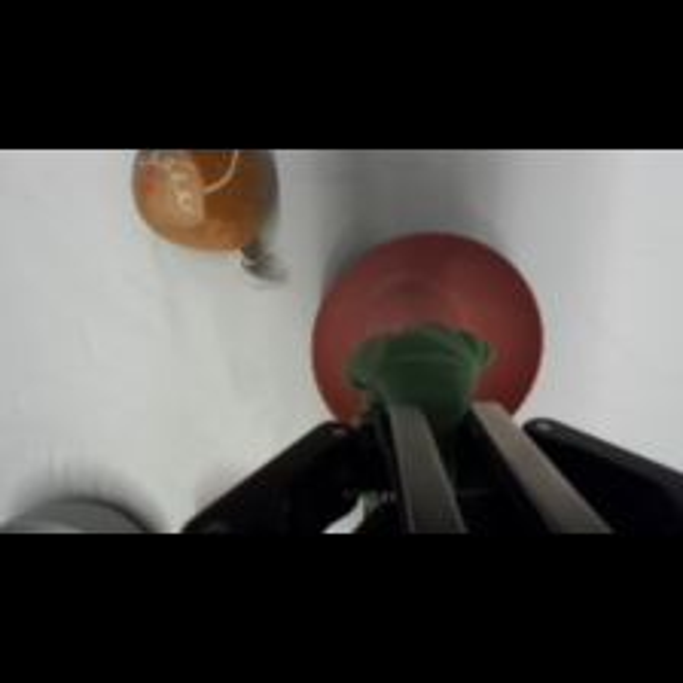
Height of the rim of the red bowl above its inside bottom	2.0 inches
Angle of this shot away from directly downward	12°
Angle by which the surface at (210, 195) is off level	23°
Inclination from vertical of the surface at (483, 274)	28°
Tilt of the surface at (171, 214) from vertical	58°
